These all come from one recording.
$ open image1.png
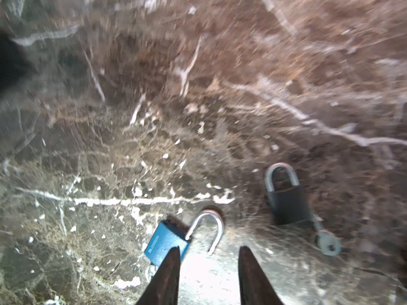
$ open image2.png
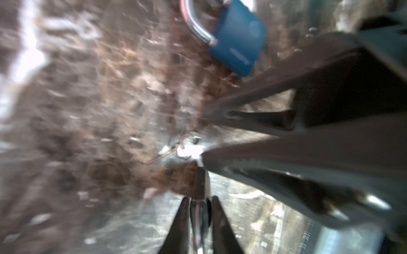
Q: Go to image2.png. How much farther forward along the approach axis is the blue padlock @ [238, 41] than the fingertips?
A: Approximately 44 mm.
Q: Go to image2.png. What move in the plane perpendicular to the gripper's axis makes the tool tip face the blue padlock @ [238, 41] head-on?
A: Approximately 27 mm to the right and 90 mm up.
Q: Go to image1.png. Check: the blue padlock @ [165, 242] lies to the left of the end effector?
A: yep
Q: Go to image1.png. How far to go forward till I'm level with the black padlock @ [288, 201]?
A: The black padlock @ [288, 201] is 55 mm ahead.
